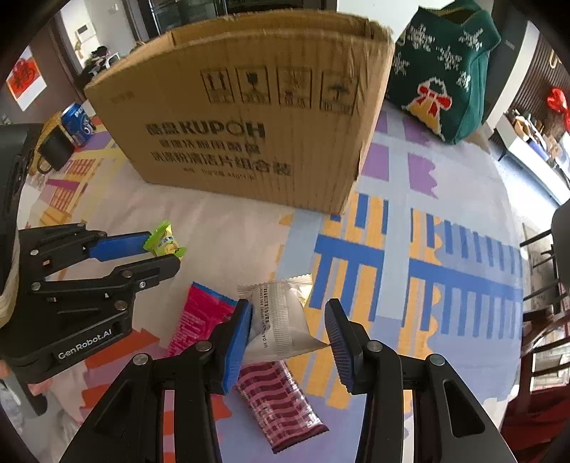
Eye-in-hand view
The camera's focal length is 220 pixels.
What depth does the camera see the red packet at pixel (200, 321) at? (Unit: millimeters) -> Roughly 148mm.
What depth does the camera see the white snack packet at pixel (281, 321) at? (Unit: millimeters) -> Roughly 103mm.
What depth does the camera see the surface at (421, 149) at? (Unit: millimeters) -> Roughly 229mm.
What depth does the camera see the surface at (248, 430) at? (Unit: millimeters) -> Roughly 126mm.
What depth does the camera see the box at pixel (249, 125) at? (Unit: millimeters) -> Roughly 115mm.
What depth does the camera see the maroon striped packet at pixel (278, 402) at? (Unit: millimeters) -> Roughly 127mm.
